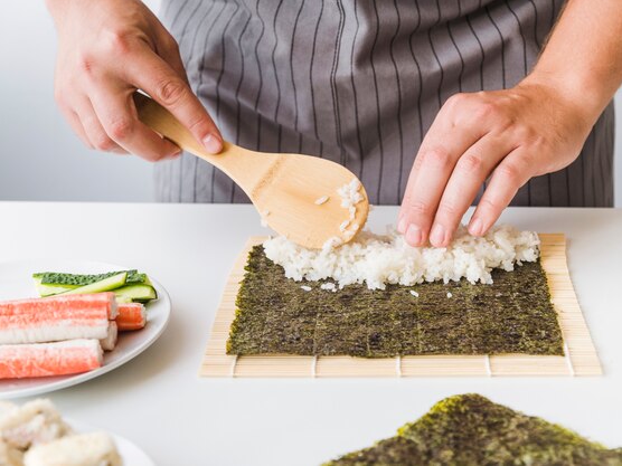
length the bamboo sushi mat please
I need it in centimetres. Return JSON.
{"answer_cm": 22.0}
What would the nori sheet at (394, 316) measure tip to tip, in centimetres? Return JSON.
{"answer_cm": 19.3}
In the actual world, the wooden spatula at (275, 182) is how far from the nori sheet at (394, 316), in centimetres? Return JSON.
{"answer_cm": 13.7}
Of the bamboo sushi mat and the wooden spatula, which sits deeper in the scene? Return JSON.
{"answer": "wooden spatula"}
